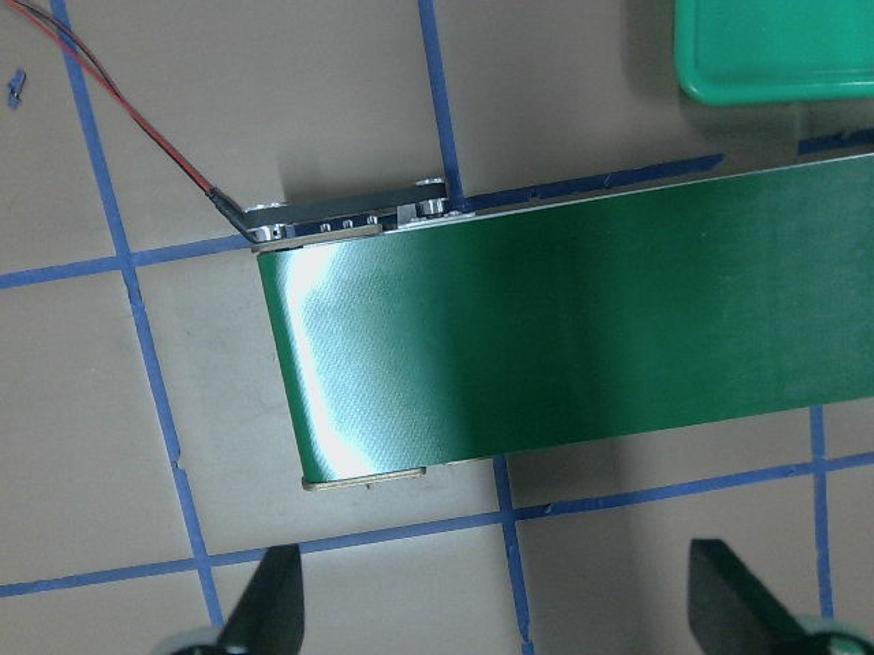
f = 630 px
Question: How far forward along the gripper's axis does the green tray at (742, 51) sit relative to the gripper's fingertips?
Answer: Looks like 0.290m.

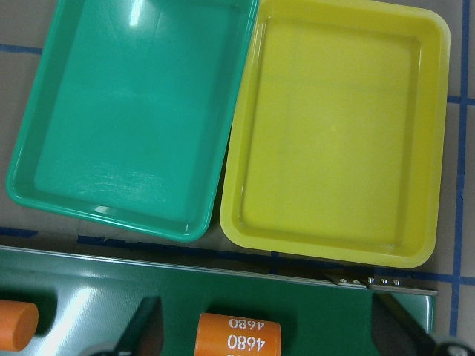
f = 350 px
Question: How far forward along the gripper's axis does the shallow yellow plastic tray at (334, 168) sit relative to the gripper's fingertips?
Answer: Looks like 0.291m.

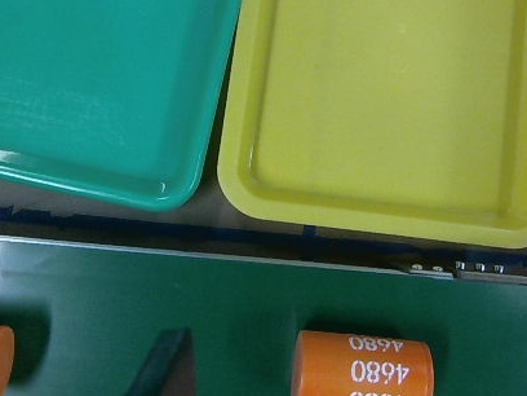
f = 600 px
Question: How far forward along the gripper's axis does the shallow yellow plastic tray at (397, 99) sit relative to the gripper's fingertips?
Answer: Looks like 0.328m.

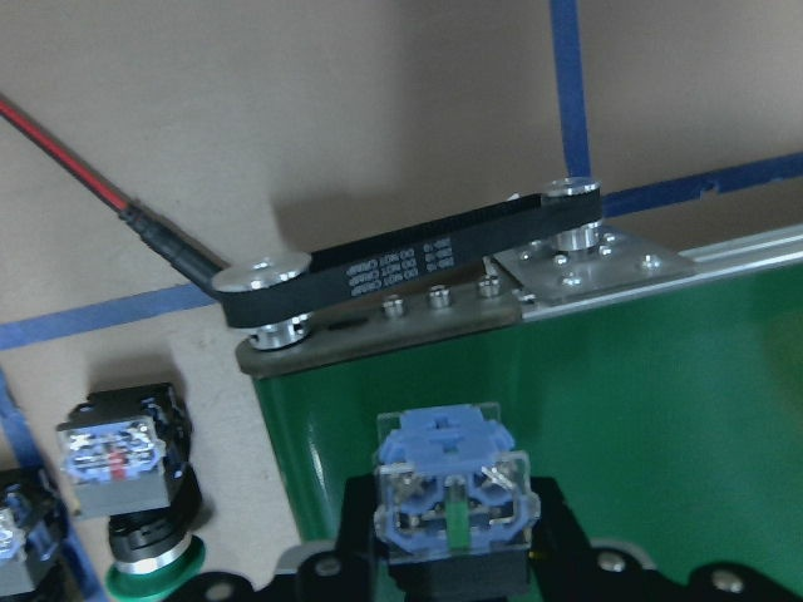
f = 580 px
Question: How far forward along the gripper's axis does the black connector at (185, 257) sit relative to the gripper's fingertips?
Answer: Looks like 0.059m.

